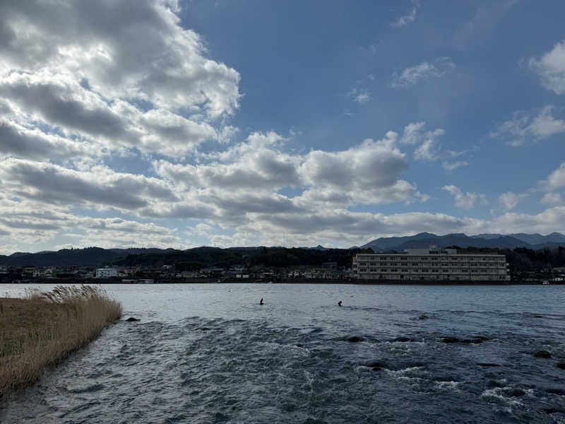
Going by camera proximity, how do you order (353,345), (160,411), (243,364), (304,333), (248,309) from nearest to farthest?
(160,411) < (243,364) < (353,345) < (304,333) < (248,309)

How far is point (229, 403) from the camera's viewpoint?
15.9 metres

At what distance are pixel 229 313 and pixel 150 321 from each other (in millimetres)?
12456

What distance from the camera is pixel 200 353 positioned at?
1030 inches

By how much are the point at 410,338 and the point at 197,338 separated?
19.3m

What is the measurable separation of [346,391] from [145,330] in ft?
88.7

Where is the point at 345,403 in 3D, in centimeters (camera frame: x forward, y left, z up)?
(1582, -285, -865)

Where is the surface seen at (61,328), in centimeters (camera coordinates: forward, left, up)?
(2686, 1695, -890)

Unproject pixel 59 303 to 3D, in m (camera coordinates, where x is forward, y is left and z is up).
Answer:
(34.16, 21.70, -8.91)

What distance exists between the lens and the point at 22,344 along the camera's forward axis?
2006cm

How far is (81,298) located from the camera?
119 ft

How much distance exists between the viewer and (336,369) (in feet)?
70.0

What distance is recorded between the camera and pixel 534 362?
22781mm

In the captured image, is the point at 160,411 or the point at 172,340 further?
the point at 172,340

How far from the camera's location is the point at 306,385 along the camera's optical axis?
60.3 ft

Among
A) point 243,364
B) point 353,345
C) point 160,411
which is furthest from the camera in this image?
point 353,345

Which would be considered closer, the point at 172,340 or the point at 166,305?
the point at 172,340

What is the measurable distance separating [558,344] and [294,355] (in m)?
22.0

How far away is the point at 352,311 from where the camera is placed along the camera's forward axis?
180 feet

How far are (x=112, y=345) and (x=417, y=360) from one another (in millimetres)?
23620

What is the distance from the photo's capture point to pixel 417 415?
14.6 metres

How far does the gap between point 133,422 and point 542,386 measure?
64.2 feet

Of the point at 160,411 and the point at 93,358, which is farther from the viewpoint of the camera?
the point at 93,358
